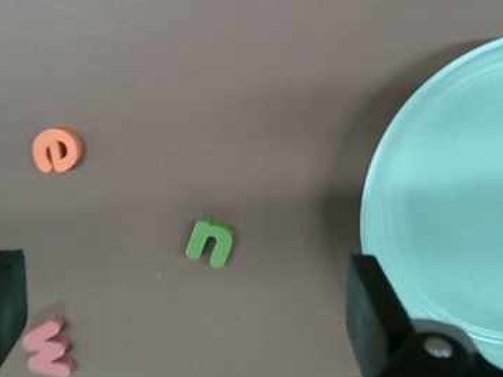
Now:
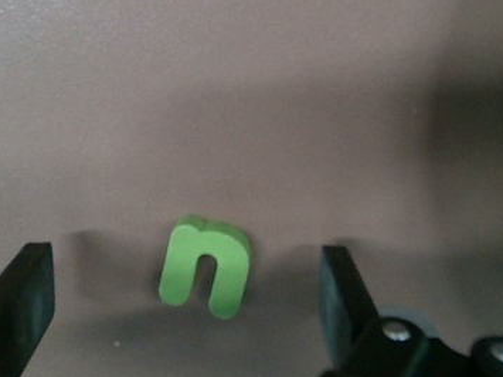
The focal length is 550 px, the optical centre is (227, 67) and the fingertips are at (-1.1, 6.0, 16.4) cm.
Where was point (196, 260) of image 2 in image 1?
[206, 239]
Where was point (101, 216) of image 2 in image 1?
[160, 211]
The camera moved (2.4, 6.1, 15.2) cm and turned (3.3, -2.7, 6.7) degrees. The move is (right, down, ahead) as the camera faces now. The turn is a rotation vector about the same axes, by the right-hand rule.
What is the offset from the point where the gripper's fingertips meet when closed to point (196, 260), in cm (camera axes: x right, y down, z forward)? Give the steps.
In image 1: (206, 239)
Lens distortion: small
Without the rotation = (206, 239) rotated by (-3.3, 2.7, -6.7) degrees = (254, 274)
Parallax in x = 254 - 196 = 58 px
Pixels from centre = 254 - 227 = 27 px
Depth = (focal length · move right - pixels from centre · move ahead) / parallax = (550 · 2.4 - 27 · 15.2) / 58 = (1320 - 410.4) / 58 = 909.6 / 58 = 15.7 cm
Right of the camera = (x - centre x) · depth / focal length = (196 - 227) · 15.7 / 550 = -0.9 cm
Down from the camera = (y - centre y) · depth / focal length = (260 - 67) · 15.7 / 550 = 5.5 cm
From the fingertips = (right, down, depth) - fingertips = (-0.9, 5.5, 15.7) - (-1.1, 6.0, 16.4) = (0.2, -0.5, -0.7) cm
Between the fingers? yes
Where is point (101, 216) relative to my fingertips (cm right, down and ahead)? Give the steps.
In image 1: (160, 211)
Lens distortion: small
Without the rotation = (160, 211) rotated by (-3.3, 2.7, -6.7) degrees = (205, 250)
Parallax in x = 205 - 101 = 104 px
Pixels from centre = 205 - 227 = -22 px
Depth = (focal length · move right - pixels from centre · move ahead) / parallax = (550 · 2.4 - (-22) · 15.2) / 104 = (1320 - (-334.4)) / 104 = 1654.4 / 104 = 15.9 cm
Right of the camera = (x - centre x) · depth / focal length = (101 - 227) · 15.9 / 550 = -3.6 cm
Down from the camera = (y - centre y) · depth / focal length = (216 - 67) · 15.9 / 550 = 4.3 cm
From the fingertips = (right, down, depth) - fingertips = (-3.6, 4.3, 15.9) - (-1.1, 6.0, 16.4) = (-2.5, -1.7, -0.5) cm
Between the fingers? maybe
